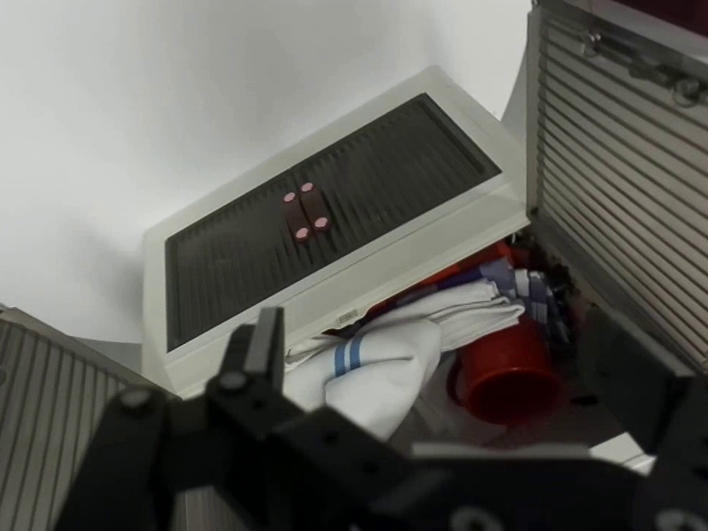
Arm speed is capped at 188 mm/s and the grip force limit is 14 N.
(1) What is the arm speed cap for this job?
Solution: The arm speed is capped at 188 mm/s.
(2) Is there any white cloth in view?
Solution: Yes, there is white cloth bundled below the pale-framed panel.
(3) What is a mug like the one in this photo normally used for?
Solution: It is normally used for holding drinks.
(4) How far off is the checkered cloth at (537,295) from the red mug at (512,376) in millimeters?
Solution: 81 mm.
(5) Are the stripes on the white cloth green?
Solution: No, they're blue.
